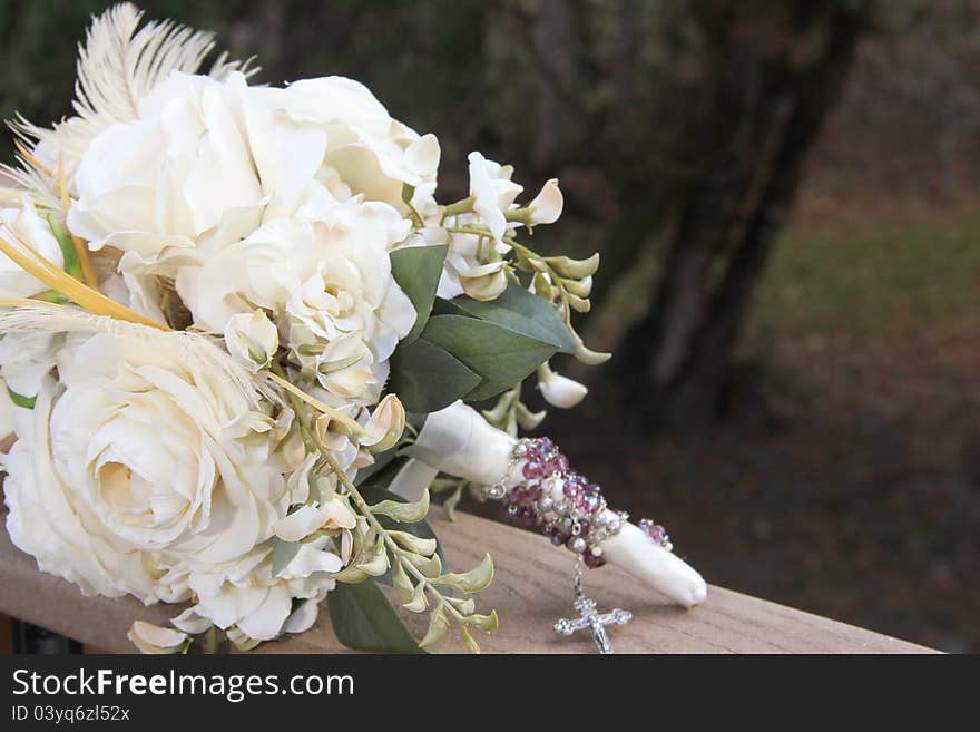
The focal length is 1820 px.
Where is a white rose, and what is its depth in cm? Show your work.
Location: (314, 292)
Edges: (183, 267), (414, 321)
Span in the image = sqrt((414 - 183)**2 + (321 - 267)**2) = 237 px
Actual span ~ 7.4 cm
Depth = focal length * actual span / span in the image = 1820 * 7.4 / 237 = 56.8 cm
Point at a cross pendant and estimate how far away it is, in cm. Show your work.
Location: (593, 622)
Edges: (558, 621), (627, 622)
Span in the image = sqrt((627 - 558)**2 + (622 - 621)**2) = 69 px
Actual span ~ 2.4 cm
Depth = focal length * actual span / span in the image = 1820 * 2.4 / 69 = 63.3 cm
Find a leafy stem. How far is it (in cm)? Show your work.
Location: (373, 518)
Edges: (286, 393), (473, 645)
Span in the image = sqrt((473 - 286)**2 + (645 - 393)**2) = 314 px
Actual span ~ 9.8 cm
Depth = focal length * actual span / span in the image = 1820 * 9.8 / 314 = 56.8 cm
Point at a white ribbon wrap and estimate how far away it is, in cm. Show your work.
Location: (487, 468)
Edges: (420, 432), (705, 593)
Span in the image = sqrt((705 - 420)**2 + (593 - 432)**2) = 327 px
Actual span ~ 11.6 cm
Depth = focal length * actual span / span in the image = 1820 * 11.6 / 327 = 64.6 cm
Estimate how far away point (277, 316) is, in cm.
56.9
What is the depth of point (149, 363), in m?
0.56
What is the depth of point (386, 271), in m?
0.58
